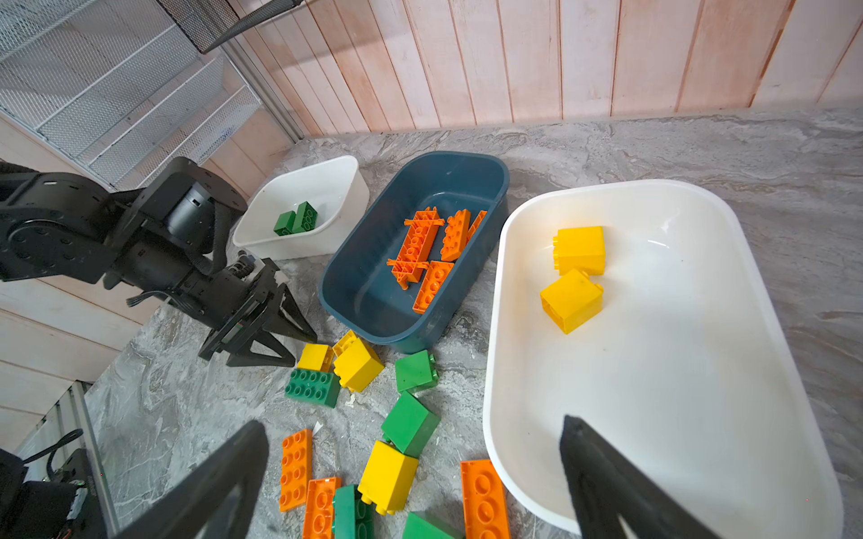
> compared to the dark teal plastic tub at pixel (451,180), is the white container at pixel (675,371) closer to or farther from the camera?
Closer.
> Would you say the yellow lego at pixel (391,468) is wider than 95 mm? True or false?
False.
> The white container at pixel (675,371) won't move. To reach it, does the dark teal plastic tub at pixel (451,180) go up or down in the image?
Down.
